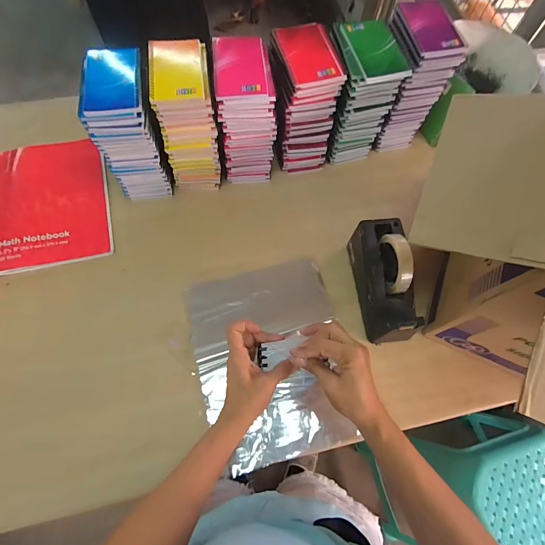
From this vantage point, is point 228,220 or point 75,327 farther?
point 228,220

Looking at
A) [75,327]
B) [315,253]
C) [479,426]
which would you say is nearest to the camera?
[75,327]

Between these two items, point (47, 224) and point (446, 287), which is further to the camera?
point (47, 224)

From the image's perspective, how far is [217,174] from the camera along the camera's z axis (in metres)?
0.699

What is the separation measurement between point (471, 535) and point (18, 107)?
3.698ft

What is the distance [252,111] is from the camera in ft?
1.838

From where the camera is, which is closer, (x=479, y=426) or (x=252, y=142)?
(x=252, y=142)

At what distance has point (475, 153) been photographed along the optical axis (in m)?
0.432

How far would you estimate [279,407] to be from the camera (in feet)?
1.937

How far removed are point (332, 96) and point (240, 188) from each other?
10.42 inches

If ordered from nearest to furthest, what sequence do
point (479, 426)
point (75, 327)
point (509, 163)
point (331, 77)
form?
point (509, 163)
point (331, 77)
point (75, 327)
point (479, 426)

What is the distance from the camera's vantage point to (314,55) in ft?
1.909

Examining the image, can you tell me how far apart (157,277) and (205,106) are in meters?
0.357

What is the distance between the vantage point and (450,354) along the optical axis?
0.664 m

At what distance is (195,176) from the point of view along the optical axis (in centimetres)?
69.6

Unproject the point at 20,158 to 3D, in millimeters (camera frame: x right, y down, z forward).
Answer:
(-575, -259, 749)

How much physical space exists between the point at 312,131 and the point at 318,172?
0.360 ft

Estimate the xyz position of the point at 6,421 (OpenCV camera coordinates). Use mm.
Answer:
(-443, 249, 549)

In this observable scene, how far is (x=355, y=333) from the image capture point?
63.1 centimetres

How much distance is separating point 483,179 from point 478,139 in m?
0.069

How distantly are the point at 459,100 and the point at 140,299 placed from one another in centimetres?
66.9

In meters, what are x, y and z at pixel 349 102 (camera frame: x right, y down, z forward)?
(0.145, -0.321, 0.621)

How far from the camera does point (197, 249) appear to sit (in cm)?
73.8
